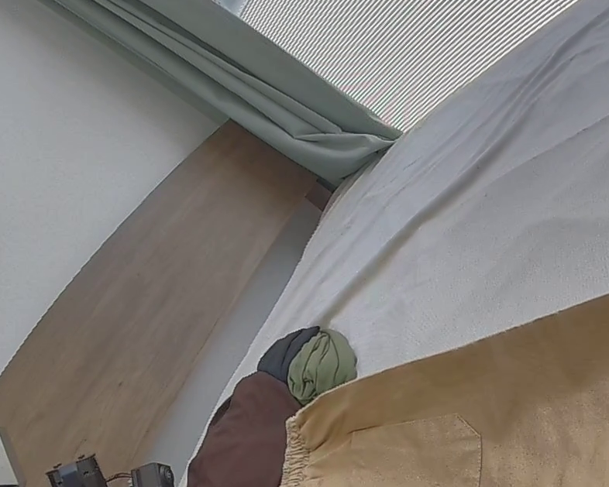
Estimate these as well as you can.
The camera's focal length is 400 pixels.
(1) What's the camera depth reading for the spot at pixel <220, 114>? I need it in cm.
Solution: approx. 144.8 cm
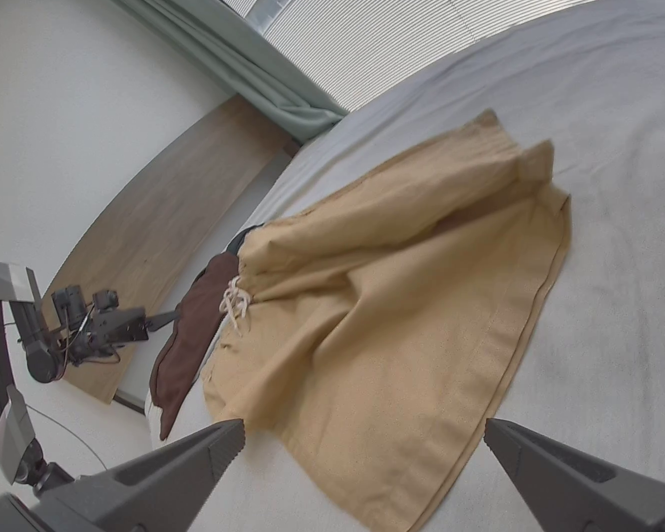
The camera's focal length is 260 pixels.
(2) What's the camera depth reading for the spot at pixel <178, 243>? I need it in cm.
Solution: approx. 96.2 cm
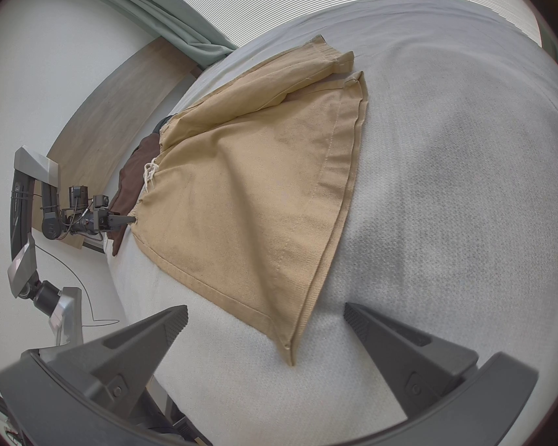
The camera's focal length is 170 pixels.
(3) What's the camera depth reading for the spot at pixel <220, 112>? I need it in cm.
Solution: approx. 19.8 cm
